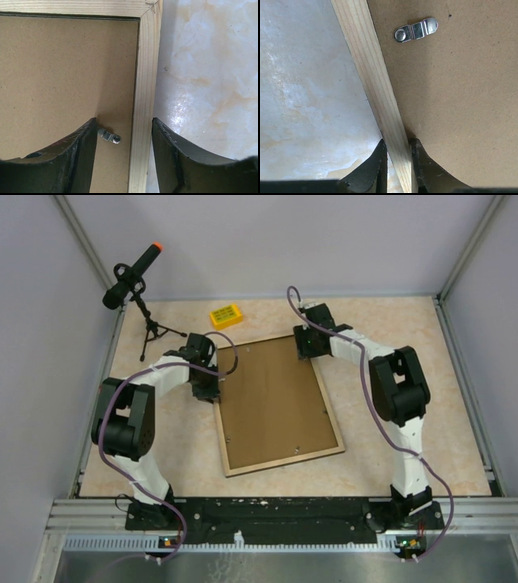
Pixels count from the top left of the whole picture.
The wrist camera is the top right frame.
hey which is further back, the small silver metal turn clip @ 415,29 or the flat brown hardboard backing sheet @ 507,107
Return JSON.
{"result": "flat brown hardboard backing sheet"}
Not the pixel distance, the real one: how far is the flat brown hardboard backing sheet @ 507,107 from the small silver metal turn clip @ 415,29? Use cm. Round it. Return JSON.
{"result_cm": 9}
